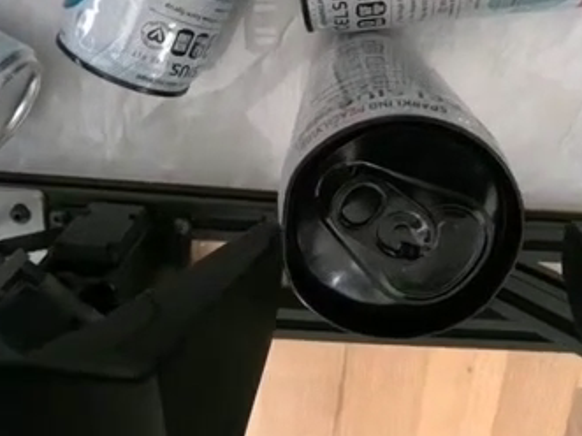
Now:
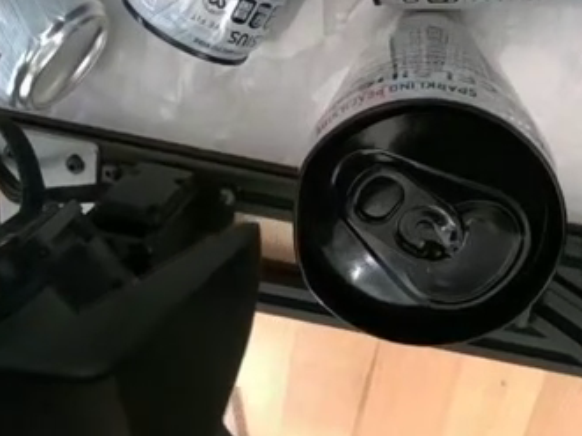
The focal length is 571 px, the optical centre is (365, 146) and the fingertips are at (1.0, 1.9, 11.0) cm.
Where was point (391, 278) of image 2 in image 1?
[370, 280]
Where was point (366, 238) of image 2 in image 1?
[350, 244]
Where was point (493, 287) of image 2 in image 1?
[462, 280]
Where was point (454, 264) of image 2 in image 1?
[427, 262]
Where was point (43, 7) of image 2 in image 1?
out of view
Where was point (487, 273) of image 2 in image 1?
[457, 268]
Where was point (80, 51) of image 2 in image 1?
[14, 100]
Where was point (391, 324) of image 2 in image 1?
[371, 322]
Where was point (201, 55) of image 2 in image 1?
[143, 90]
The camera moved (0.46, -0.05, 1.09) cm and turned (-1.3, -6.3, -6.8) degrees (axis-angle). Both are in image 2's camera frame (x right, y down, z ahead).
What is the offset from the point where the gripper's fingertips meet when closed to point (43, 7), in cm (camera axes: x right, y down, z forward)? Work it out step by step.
Same point in image 1: out of view, so can't triangulate
Depth by eye ≈ 21.5 cm
Right of the camera ≈ -12.3 cm
Down from the camera ≈ -5.3 cm
From the fingertips = (right, down, depth) - fingertips = (-12.3, -5.3, 21.5) - (1.0, 1.9, 11.0) = (-13.3, -7.2, 10.5) cm
If I closed now, would that point be between the fingertips? no
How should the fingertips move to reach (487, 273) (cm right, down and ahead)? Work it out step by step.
Same point in image 1: (457, 268)
Lens distortion: too large to triangulate
Depth by eye ≈ 12.0 cm
Right of the camera = (x - centre x) · depth / focal length = (487 - 365) · 12.0 / 571 = 2.6 cm
Down from the camera = (y - centre y) · depth / focal length = (273 - 146) · 12.0 / 571 = 2.7 cm
From the fingertips = (right, down, depth) - fingertips = (2.6, 2.7, 12.0) - (1.0, 1.9, 11.0) = (1.6, 0.8, 1.0) cm
If I closed now, would that point be between the fingertips? maybe
